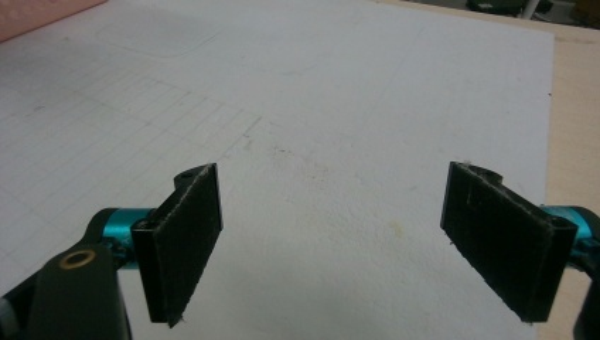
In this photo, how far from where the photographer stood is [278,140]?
0.742ft

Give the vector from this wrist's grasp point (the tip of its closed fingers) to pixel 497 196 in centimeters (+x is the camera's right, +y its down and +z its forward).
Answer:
(4.1, 0.0, -3.5)

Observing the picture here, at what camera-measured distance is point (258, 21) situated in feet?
1.205

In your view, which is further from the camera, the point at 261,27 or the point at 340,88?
the point at 261,27

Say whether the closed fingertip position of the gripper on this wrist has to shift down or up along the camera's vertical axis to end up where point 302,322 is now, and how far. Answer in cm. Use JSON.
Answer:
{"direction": "down", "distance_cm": 6.5}

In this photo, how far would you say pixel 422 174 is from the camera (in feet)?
0.654

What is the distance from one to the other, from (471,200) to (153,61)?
324 millimetres

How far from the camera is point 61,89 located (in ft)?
0.936

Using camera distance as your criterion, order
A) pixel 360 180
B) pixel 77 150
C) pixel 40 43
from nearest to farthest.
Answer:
1. pixel 360 180
2. pixel 77 150
3. pixel 40 43

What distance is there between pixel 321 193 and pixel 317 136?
0.053 meters

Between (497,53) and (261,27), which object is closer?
(497,53)

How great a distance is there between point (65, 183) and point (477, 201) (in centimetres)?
24.1

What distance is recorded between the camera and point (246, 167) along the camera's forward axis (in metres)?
0.209

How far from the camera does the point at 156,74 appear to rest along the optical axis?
296 millimetres

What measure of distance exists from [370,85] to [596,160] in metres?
0.178

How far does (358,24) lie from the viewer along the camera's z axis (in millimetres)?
350

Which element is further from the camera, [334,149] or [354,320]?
[334,149]

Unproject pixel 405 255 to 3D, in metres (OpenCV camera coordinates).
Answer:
(0.056, 0.046, 0.163)

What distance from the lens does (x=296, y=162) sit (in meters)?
0.211

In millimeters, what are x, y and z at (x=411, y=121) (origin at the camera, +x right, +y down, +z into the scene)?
(85, -37, 236)

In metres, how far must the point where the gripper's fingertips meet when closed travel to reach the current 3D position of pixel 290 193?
0.083

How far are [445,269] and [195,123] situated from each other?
199 millimetres

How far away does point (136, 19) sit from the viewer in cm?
38.9

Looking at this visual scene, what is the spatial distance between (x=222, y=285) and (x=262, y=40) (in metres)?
0.268

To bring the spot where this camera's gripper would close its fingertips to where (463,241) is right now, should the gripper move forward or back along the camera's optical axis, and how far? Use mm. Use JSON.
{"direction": "back", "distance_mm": 20}

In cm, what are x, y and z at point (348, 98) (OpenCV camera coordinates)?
(4.1, -5.9, 25.7)

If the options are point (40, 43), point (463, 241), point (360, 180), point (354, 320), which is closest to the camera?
point (463, 241)
